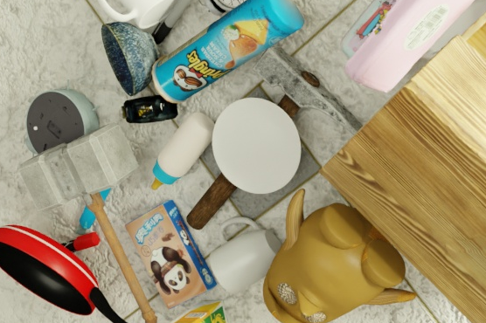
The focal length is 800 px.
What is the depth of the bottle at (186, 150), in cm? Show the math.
Endpoints: (207, 115), (154, 189)
Actual size ≈ 13.7 cm
Size in pixels = √((207 - 154)² + (189 - 115)²) = 91 px
Distance from the camera = focal length × actual size / size in pixels = 800 × 13.7 / 91 = 120.4 cm
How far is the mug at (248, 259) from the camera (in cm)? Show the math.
Endpoints: (259, 224), (225, 290)
Actual size ≈ 10.8 cm
Size in pixels = √((259 - 225)² + (290 - 224)²) = 74 px
Distance from the camera = focal length × actual size / size in pixels = 800 × 10.8 / 74 = 116.8 cm
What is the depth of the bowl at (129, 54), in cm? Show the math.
Endpoints: (114, 21), (141, 91)
Actual size ≈ 11.1 cm
Size in pixels = √((141 - 114)² + (91 - 21)²) = 75 px
Distance from the camera = focal length × actual size / size in pixels = 800 × 11.1 / 75 = 118.4 cm
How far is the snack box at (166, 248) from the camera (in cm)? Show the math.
Endpoints: (148, 211), (193, 297)
Actual size ≈ 15.1 cm
Size in pixels = √((193 - 148)² + (297 - 211)²) = 97 px
Distance from the camera = focal length × actual size / size in pixels = 800 × 15.1 / 97 = 124.5 cm
